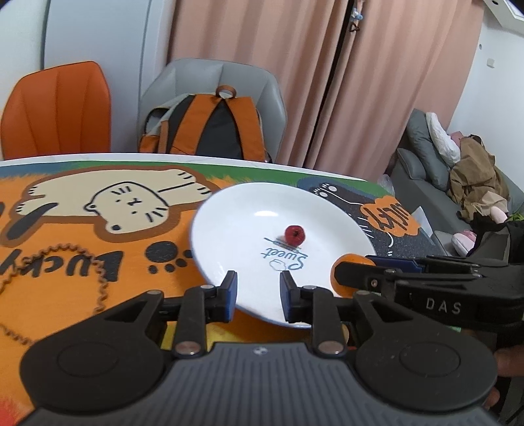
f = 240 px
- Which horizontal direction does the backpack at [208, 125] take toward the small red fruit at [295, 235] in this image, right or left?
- right
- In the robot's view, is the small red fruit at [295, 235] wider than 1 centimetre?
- yes
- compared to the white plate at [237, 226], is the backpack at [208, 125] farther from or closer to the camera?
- farther
